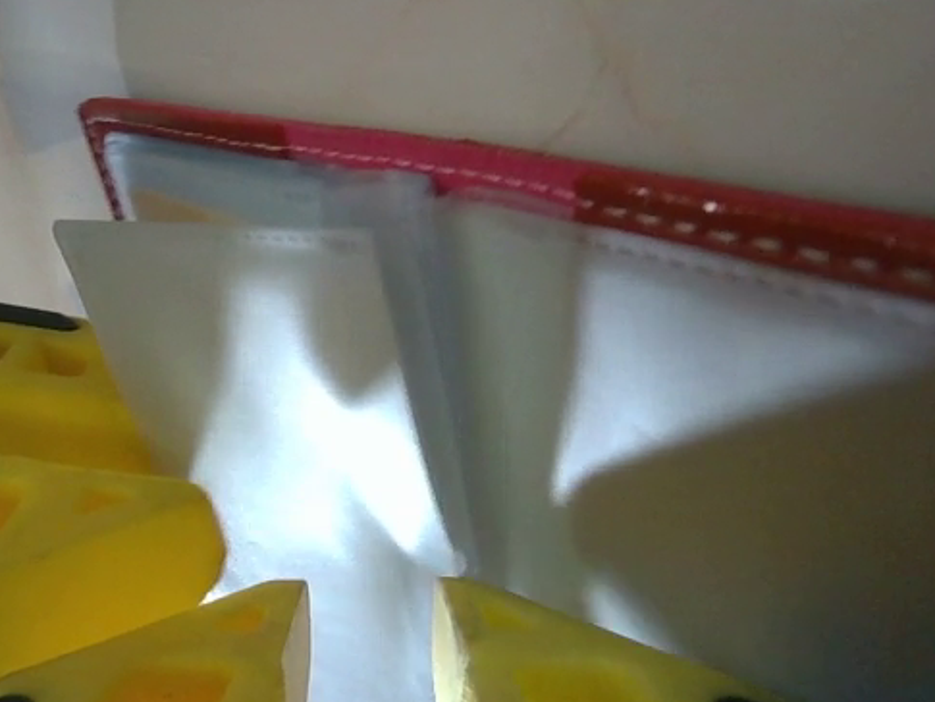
Question: How far to the side of the end effector does the red cover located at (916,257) lie? I need it in mm. Answer in JSON. Count right as positive.
Answer: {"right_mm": 34}

